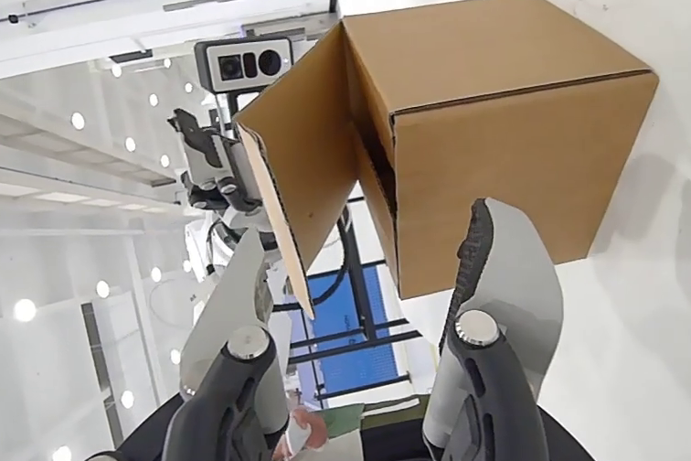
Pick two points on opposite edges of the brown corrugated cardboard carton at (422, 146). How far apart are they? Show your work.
Physical span ~ 12.4 cm
Edges: (259, 184), (653, 93)
Span in the image = sqrt((653 - 259)**2 + (184 - 93)**2) = 404 px
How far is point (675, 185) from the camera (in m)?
0.13
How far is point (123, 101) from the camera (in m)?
5.32
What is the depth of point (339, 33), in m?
0.17
